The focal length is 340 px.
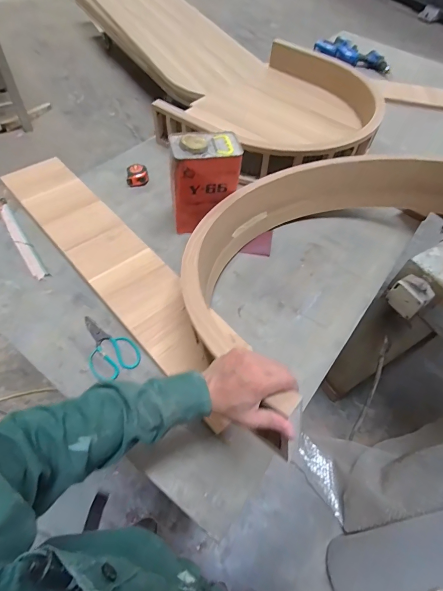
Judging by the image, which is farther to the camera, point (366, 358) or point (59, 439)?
point (366, 358)

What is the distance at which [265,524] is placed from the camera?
49.31 inches

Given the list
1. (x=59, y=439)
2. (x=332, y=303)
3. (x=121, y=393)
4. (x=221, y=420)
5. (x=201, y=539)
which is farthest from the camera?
(x=201, y=539)

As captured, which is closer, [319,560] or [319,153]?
[319,153]

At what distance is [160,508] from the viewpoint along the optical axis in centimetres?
123.7

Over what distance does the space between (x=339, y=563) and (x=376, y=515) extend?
23.9cm

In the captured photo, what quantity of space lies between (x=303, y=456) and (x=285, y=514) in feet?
0.706

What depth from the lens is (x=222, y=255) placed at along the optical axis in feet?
2.876

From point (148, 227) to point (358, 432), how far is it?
1235mm

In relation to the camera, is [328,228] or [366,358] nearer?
[328,228]

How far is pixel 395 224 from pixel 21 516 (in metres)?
1.164

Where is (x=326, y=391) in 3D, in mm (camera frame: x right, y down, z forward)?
(481, 438, 1549)

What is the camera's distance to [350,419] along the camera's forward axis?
58.22 inches

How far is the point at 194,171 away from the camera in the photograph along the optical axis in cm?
82.6

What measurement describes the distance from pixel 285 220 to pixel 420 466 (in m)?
0.831

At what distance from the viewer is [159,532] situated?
119.2 centimetres

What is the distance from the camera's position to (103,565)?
0.871 feet

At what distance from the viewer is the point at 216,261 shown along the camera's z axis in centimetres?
84.2

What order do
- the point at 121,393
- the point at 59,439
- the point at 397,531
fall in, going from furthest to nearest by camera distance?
1. the point at 397,531
2. the point at 121,393
3. the point at 59,439

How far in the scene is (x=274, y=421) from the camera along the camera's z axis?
41.6 centimetres

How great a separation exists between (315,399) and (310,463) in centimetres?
29.6

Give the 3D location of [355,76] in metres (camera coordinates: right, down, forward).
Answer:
(0.617, -1.009, 1.564)

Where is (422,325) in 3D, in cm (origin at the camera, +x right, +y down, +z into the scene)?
(56.2, 8.3, 94.6)
